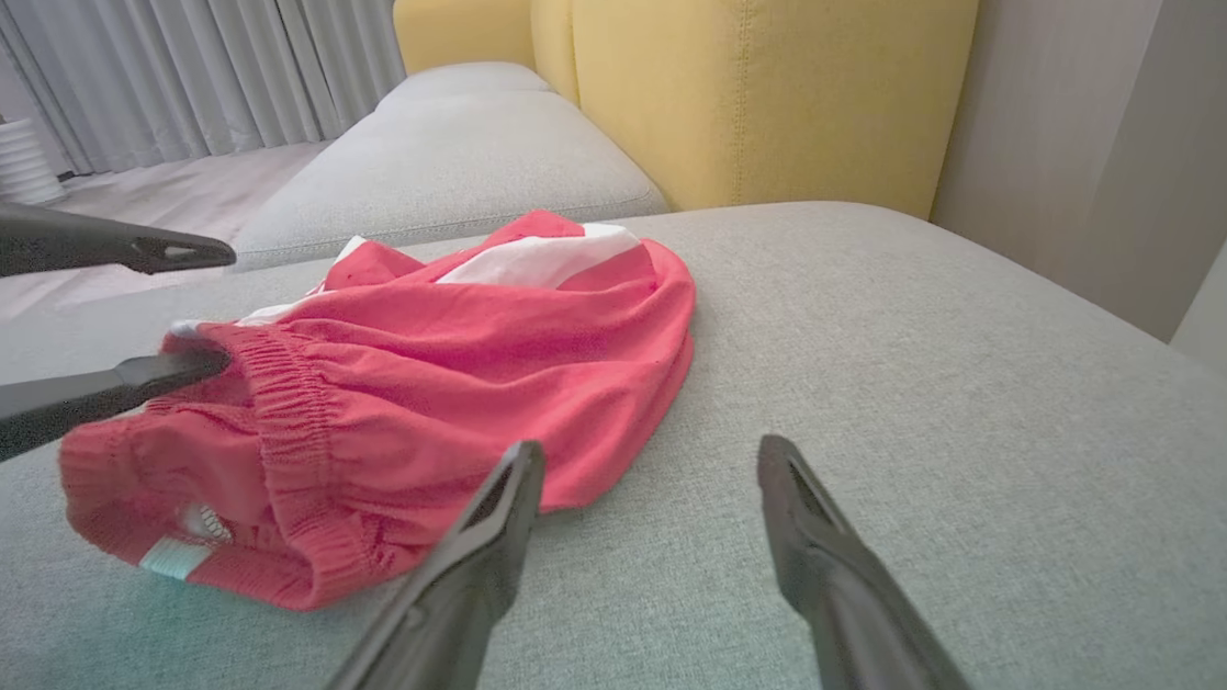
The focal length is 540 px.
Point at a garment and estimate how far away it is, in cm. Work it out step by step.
Position in the image: (456, 346)
Edges: (73, 527), (694, 287)
Size in pixels = sqrt((694 - 73)**2 + (527 - 287)**2) = 666 px
Actual size ~ 26.3 cm
Distance = focal length * actual size / size in pixels = 540 * 26.3 / 666 = 21.3 cm
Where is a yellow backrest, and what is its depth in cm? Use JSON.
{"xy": [763, 83], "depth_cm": 57.8}
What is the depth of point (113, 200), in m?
2.39
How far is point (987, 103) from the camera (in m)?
0.62
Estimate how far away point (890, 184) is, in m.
0.67
